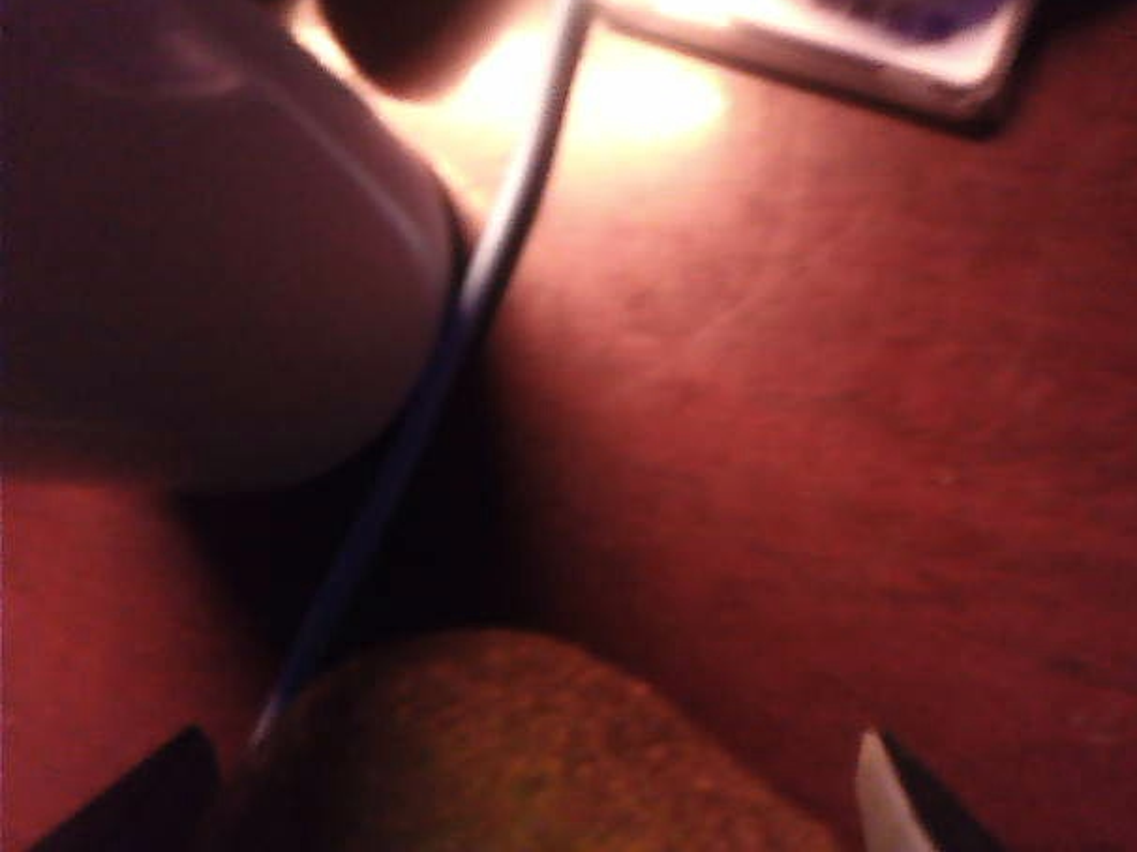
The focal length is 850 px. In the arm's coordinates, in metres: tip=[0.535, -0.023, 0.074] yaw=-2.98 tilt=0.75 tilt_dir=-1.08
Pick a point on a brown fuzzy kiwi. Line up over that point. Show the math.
Brown fuzzy kiwi: pixel (545, 749)
Spot straight below the gripper: (568, 727)
Offset right in the image: about -0.003 m
Offset up in the image: about -0.002 m
Image right, in the arm's axes = (cos(yaw), sin(yaw)) = (cos(-2.98), sin(-2.98)) = (-0.987, -0.161)
Image up, in the arm's axes = (-sin(yaw), cos(yaw)) = (0.161, -0.987)
Move = offset right * image right + offset up * image up = -0.003 * (-0.987, -0.161) + (-0.002) * (0.161, -0.987) = (0.003, 0.002) m
Target = tip + move = (0.535, -0.023) + (0.003, 0.002) = (0.538, -0.021) m
Length of the move = sqrt(0.003^2 + 0.002^2) = 0.004 m
Lined up to begin with (within 0.02 m)? 0.004 < 0.02, so yes
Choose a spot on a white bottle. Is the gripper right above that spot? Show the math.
White bottle: pixel (188, 235)
Spot straight below the gripper: (568, 727)
Offset right in the image: about -0.023 m
Offset up in the image: about 0.049 m
Image right, in the arm's axes = (cos(yaw), sin(yaw)) = (cos(-2.98), sin(-2.98)) = (-0.987, -0.161)
Image up, in the arm's axes = (-sin(yaw), cos(yaw)) = (0.161, -0.987)
Move = offset right * image right + offset up * image up = -0.023 * (-0.987, -0.161) + 0.049 * (0.161, -0.987) = (0.031, -0.045) m
Target = tip + move = (0.535, -0.023) + (0.031, -0.045) = (0.566, -0.068) m
Length of the move = sqrt(0.031^2 + (-0.045)^2) = 0.055 m
Lined up (within 0.02 m)? 0.055 >= 0.02, so no
